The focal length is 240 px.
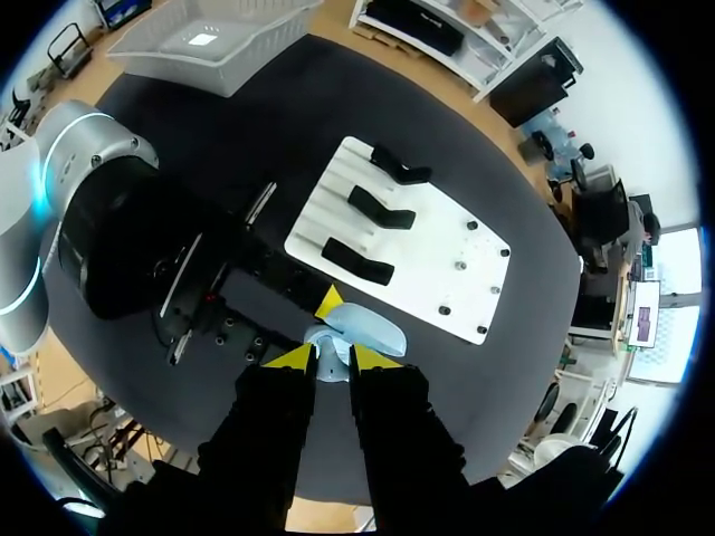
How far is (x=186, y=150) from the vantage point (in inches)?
8.50

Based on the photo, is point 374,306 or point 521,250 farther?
point 521,250

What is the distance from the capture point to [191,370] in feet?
0.67

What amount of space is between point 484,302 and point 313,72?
1.348 feet

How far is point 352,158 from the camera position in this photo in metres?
0.26

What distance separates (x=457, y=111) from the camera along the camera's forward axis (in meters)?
1.27

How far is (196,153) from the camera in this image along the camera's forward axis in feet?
0.72

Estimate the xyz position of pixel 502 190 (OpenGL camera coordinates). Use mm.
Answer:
(268, 119, -318)

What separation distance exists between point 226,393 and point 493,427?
45.7 cm

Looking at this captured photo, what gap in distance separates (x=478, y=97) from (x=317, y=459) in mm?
2145

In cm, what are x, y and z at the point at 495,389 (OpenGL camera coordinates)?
(26.0, -21.9, -29.6)

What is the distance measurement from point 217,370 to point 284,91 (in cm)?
35.3

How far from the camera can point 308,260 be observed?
23.8cm

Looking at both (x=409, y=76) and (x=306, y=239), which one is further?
(x=409, y=76)

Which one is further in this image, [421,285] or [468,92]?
[468,92]

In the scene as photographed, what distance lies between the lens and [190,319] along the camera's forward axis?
0.342ft

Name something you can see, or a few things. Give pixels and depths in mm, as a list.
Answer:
- flat white board (419,262): 265 mm

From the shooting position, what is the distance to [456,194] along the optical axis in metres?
0.29
